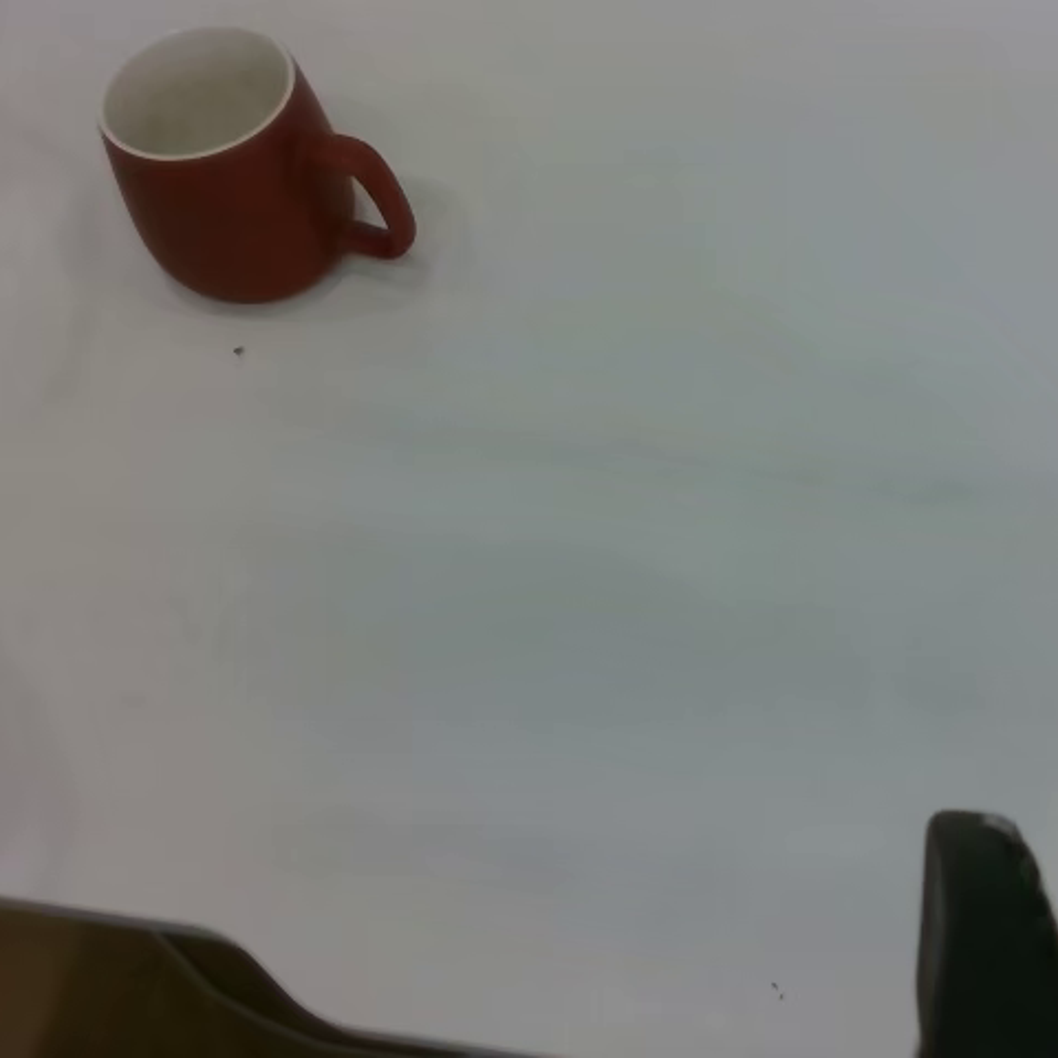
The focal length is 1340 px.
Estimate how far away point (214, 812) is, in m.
0.491
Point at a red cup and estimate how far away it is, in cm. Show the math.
Pixel: (232, 166)
Edge pixels: (126, 206), (328, 129)
Apparent size = sqrt((328 - 126)^2 + (206 - 129)^2) = 216 px
Real size ≈ 9.1 cm
Depth = focal length * real size / apparent size = 1340 * 9.1 / 216 = 56.5 cm
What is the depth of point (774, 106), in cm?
65.6
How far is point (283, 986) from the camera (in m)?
0.460
